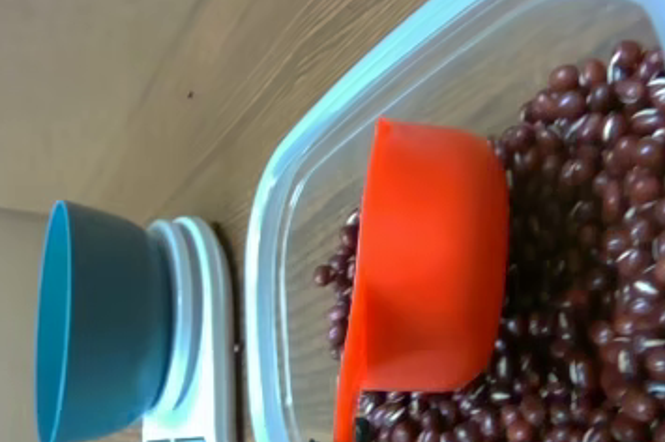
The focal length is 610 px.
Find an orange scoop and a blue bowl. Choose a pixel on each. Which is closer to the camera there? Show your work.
Orange scoop: at (431, 259), depth: about 12.2 cm
Blue bowl: at (102, 283), depth: about 35.2 cm
Depths: 12.2 < 35.2
Closer to the camera: orange scoop
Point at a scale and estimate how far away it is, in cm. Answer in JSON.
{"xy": [190, 435], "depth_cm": 39.9}
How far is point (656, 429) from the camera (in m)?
0.11
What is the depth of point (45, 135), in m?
0.79
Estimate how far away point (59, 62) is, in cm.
62.6
